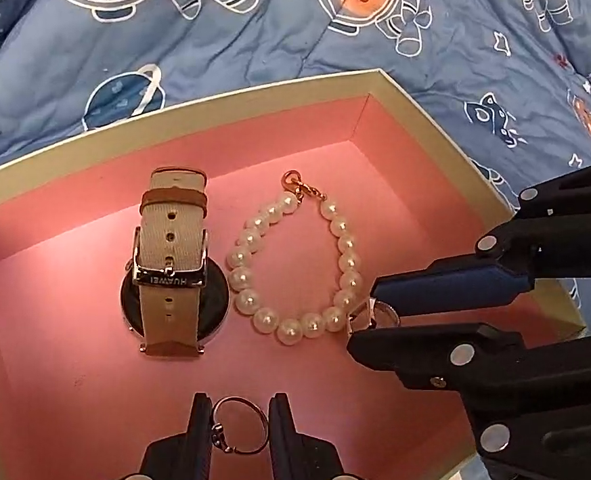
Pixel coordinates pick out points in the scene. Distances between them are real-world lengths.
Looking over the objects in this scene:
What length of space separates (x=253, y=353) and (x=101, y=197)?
8.6 cm

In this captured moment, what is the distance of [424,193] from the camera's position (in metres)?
0.19

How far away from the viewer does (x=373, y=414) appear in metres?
0.14

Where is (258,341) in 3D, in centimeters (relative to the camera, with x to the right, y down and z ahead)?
(-1.3, 3.7, 14.9)

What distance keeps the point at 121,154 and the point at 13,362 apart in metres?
0.09

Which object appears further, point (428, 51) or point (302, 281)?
point (428, 51)

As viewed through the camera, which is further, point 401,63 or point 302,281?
point 401,63

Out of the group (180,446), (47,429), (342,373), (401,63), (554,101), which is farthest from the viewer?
(554,101)

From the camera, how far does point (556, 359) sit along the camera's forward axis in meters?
0.08

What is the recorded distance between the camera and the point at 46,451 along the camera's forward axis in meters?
0.11

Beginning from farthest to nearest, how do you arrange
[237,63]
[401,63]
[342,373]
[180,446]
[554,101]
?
[554,101] → [401,63] → [237,63] → [342,373] → [180,446]

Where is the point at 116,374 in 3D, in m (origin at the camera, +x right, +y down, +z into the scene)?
(-0.061, 0.046, 0.129)

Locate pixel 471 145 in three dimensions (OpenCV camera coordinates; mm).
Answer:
(117, -64, 253)

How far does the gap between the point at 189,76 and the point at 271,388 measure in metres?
0.17

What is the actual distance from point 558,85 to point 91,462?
466mm

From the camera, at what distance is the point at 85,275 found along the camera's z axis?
14.6cm

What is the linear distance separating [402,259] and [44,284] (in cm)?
15.4

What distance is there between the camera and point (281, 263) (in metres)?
0.17

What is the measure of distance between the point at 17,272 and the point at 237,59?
16.1 cm

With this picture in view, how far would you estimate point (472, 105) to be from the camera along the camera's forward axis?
0.926 ft

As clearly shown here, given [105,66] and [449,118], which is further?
[449,118]

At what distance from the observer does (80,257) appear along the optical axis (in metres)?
0.15

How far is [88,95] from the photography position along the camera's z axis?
7.23 inches
